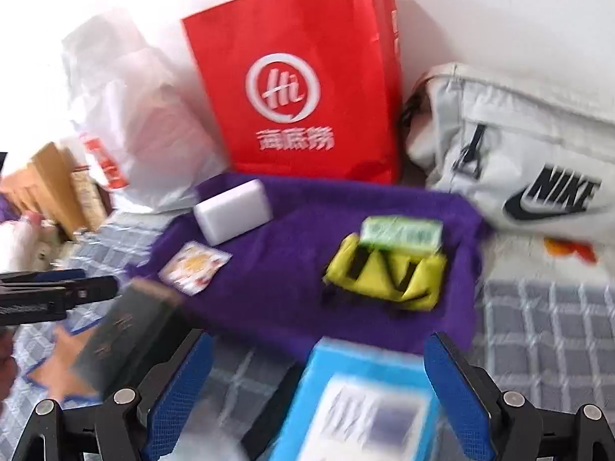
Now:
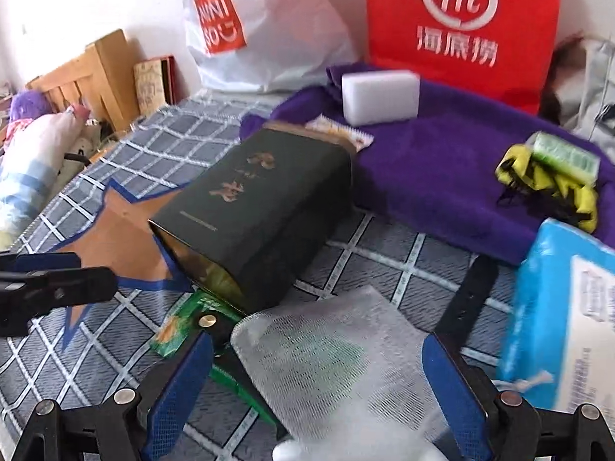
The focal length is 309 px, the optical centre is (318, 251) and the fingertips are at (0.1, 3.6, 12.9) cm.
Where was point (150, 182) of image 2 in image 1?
[80, 316]
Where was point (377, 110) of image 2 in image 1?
[231, 227]
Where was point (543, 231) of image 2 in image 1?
[312, 355]
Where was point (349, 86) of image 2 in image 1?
[203, 215]
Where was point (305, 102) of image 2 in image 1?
[173, 234]
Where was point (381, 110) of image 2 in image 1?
[235, 226]
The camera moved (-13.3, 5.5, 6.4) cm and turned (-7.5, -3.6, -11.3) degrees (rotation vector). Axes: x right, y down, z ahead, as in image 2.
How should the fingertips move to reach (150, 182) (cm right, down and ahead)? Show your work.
In image 1: (80, 316)
Lens distortion: too large to triangulate
Depth by eye ≈ 28.3 cm
Right of the camera ≈ -17.6 cm
Down from the camera ≈ -7.3 cm
From the fingertips = (right, down, depth) - fingertips = (-17.6, -7.3, 28.3) - (0.1, 3.6, 12.9) = (-17.7, -10.9, 15.4) cm
Between the fingers? no
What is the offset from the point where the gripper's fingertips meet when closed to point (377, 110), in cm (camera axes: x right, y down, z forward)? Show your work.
In image 1: (231, 227)
Lens distortion: too large to triangulate
Depth by eye ≈ 29.2 cm
Right of the camera ≈ 6.2 cm
Down from the camera ≈ -14.7 cm
From the fingertips = (right, down, depth) - fingertips = (6.2, -14.7, 29.2) - (0.1, 3.6, 12.9) = (6.1, -18.3, 16.3) cm
Between the fingers? no
